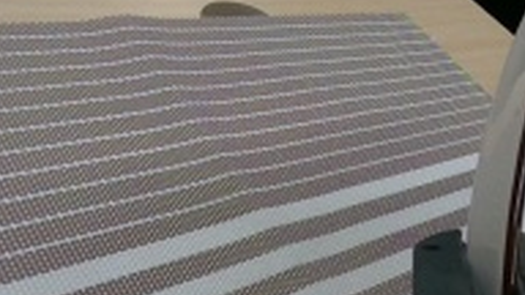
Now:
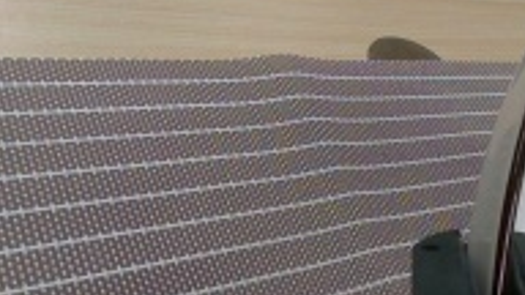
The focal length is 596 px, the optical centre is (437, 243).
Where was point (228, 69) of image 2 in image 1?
[75, 27]
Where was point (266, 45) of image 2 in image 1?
[108, 10]
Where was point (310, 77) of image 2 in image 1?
[148, 30]
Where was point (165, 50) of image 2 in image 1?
[19, 16]
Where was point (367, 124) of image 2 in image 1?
[200, 60]
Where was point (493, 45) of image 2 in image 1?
[317, 3]
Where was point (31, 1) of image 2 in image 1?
out of view
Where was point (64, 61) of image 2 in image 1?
out of view
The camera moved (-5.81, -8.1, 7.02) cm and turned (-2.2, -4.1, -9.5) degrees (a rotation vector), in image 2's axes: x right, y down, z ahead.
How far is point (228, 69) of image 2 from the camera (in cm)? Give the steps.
In image 1: (75, 27)
Lens distortion: small
With the camera's turn undone = (75, 27) rotated by (2.2, 4.1, 9.5) degrees = (166, -43)
Shift in y = -43 - 69 = -112 px
Pixels from centre = -43 - 243 = -286 px
Depth = (focal length × move down - pixels from centre × move ahead) / shift = (596 × (-8.1) - (-286) × 7.02) / (-112) = (-4827.6 - (-2007.72)) / (-112) = -2819.88 / (-112) = 25.2 cm
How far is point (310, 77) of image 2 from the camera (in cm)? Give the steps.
In image 1: (148, 30)
Lens distortion: small
With the camera's turn undone = (148, 30) rotated by (2.2, 4.1, 9.5) degrees = (235, -30)
Shift in y = -30 - 77 = -107 px
Pixels from centre = -30 - 243 = -273 px
Depth = (focal length × move down - pixels from centre × move ahead) / shift = (596 × (-8.1) - (-273) × 7.02) / (-107) = (-4827.6 - (-1916.46)) / (-107) = -2911.14 / (-107) = 27.2 cm
